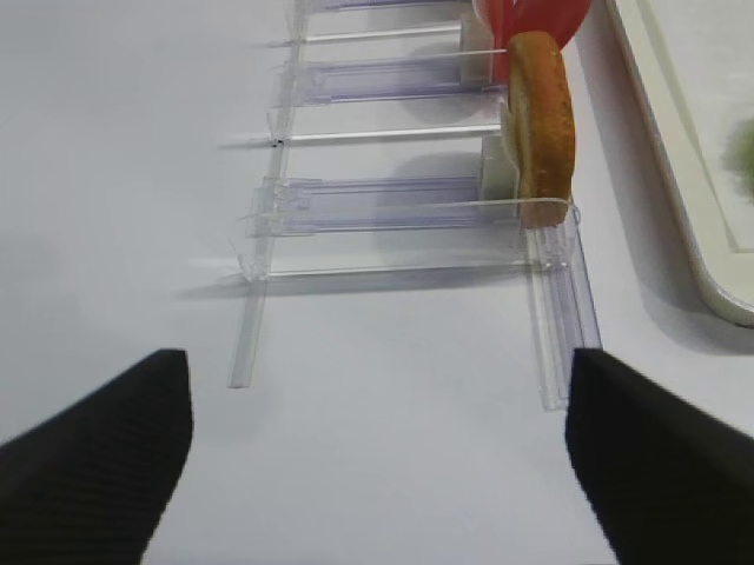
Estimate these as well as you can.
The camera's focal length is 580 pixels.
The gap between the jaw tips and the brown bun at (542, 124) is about 18 centimeters.
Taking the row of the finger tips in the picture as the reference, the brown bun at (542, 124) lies above it.
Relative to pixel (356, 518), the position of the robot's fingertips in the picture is higher.
